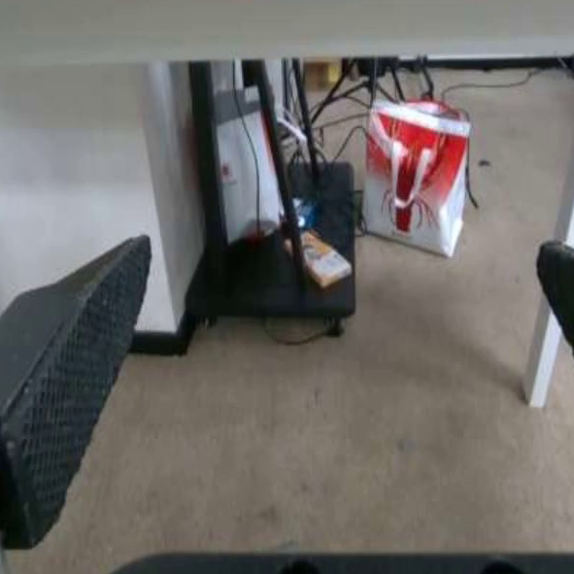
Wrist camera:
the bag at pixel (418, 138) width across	28 centimeters
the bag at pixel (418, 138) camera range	131 centimeters
